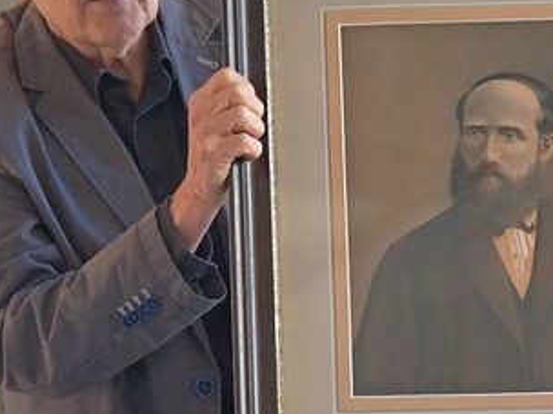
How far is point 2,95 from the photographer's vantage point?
422 cm

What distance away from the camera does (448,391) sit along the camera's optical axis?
325 centimetres

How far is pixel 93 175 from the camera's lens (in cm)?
416

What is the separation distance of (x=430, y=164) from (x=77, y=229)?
0.90m

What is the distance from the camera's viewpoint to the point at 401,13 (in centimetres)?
332

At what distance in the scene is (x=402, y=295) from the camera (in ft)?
10.7

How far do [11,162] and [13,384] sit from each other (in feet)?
0.98

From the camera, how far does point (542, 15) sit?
3.31 meters

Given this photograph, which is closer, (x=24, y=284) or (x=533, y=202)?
(x=533, y=202)

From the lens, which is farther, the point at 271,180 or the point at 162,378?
the point at 162,378

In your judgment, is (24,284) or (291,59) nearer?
(291,59)

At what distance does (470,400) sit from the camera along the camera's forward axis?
128 inches

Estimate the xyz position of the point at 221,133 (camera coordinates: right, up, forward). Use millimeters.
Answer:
(-50, 67, 3236)

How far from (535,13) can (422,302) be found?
290mm

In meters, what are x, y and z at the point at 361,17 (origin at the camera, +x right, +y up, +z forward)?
(0.08, 0.18, 3.33)

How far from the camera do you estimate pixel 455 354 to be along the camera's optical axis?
10.7 ft

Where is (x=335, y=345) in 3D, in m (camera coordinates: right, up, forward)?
(0.05, -0.13, 3.28)

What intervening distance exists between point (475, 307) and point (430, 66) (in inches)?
9.3

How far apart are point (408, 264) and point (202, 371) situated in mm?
873

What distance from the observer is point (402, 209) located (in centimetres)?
329

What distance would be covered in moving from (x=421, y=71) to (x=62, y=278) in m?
0.67
